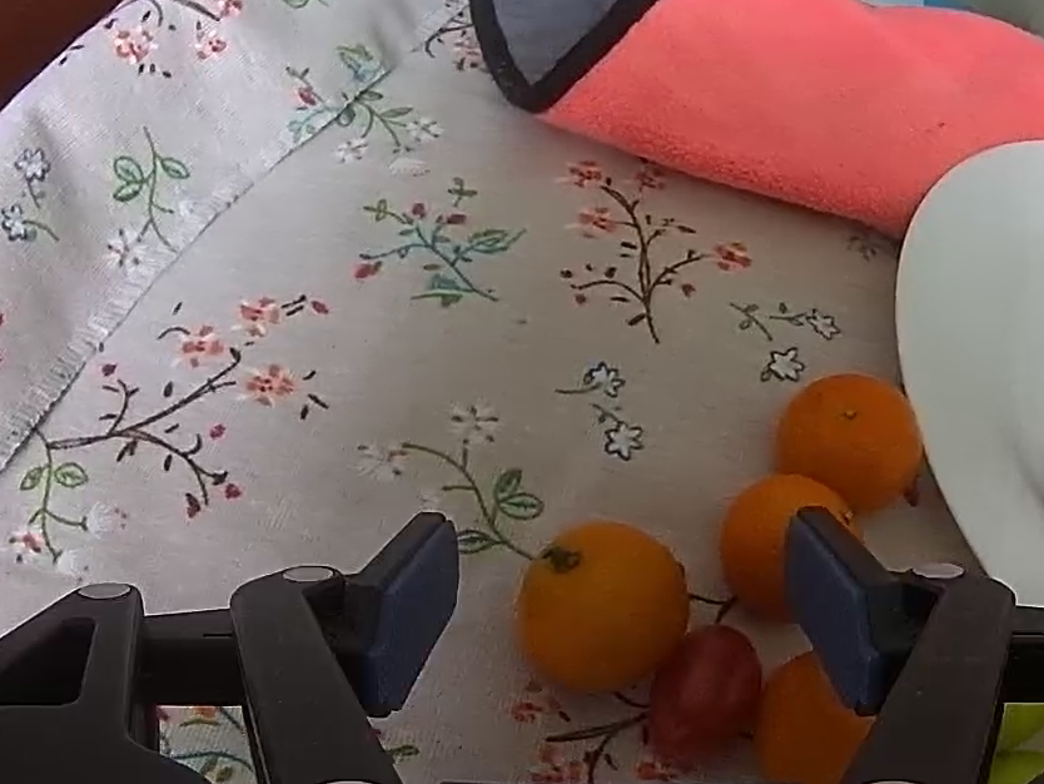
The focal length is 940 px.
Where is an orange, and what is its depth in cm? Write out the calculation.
Pixel: (605, 609)
Edge pixels: (517, 606), (689, 606)
Size in pixels = 689 - 517 = 172 px
Actual size: about 3.1 cm
Distance from the camera = focal length * actual size / size in pixels = 940 * 3.1 / 172 = 16.9 cm
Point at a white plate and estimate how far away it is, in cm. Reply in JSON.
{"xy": [1043, 258], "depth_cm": 26.1}
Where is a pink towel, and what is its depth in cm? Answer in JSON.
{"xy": [716, 60], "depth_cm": 25.2}
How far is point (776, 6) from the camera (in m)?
0.271
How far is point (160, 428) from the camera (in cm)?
18.5
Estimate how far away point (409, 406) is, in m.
0.200
